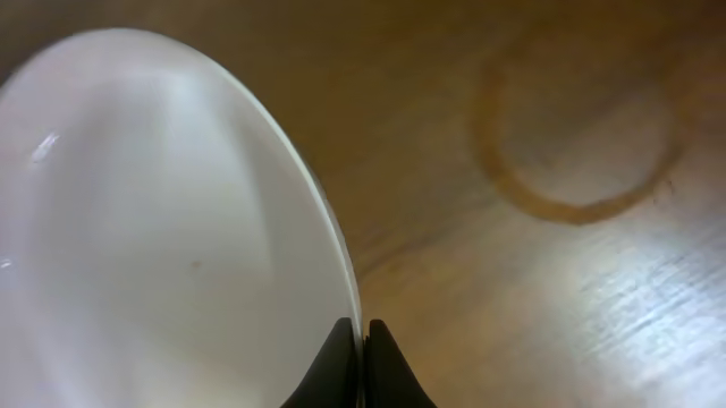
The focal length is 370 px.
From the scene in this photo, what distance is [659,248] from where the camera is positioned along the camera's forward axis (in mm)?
282

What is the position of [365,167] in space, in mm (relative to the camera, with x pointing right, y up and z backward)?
(5, 29, -306)

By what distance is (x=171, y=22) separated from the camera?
12.60 inches

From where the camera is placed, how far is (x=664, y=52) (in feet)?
0.913

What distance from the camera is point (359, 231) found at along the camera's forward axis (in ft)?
1.010

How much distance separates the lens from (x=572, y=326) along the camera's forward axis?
0.955 feet

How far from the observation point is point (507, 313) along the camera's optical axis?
29.6cm

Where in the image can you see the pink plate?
(170, 227)

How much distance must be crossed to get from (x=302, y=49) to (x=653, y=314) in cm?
35.3

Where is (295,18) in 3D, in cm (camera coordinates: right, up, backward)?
(-5.4, 15.5, -30.9)

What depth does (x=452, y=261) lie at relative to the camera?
0.300 m

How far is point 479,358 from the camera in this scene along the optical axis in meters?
0.300

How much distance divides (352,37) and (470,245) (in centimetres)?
19.6

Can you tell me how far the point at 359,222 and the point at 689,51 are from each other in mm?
284

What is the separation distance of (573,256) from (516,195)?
0.215 ft
